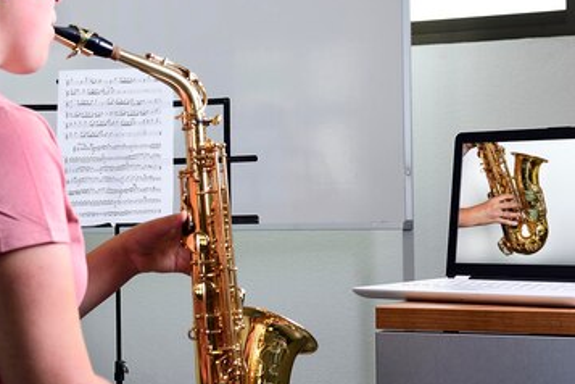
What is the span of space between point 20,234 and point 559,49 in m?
2.46

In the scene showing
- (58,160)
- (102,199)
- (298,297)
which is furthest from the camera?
(298,297)

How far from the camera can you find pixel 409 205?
308 cm

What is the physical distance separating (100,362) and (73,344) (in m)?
2.68

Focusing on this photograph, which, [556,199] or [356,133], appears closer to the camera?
[556,199]

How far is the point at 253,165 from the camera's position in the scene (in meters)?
3.16

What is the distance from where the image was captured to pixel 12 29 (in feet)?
4.19

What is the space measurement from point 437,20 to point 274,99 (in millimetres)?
648

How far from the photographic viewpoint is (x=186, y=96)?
2027mm

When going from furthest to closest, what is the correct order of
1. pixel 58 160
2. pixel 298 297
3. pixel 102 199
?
pixel 298 297 → pixel 102 199 → pixel 58 160

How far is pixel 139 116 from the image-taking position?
3014 millimetres

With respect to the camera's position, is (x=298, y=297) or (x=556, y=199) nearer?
(x=556, y=199)

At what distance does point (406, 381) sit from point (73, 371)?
23.1 inches

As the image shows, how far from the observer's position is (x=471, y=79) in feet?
11.1

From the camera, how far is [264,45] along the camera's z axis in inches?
124

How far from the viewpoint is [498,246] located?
1863mm

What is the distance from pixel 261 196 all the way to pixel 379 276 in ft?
1.82

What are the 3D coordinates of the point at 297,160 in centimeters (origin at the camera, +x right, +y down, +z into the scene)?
(3, -9, 314)

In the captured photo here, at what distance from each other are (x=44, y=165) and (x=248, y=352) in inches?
32.9

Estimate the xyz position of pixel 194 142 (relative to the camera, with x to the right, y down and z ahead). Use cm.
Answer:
(-16, -9, 200)

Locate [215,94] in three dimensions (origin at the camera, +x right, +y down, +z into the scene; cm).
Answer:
(-20, -27, 318)

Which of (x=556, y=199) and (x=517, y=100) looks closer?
(x=556, y=199)

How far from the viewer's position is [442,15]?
3536mm
